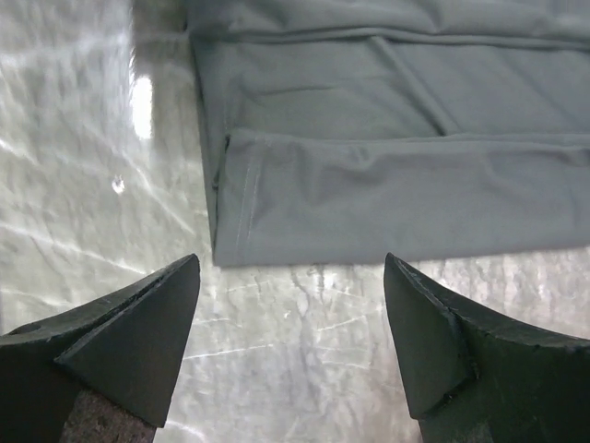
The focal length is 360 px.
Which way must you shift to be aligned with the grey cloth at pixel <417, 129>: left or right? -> right
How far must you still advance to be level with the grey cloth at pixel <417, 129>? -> That'd be 13.1 cm.
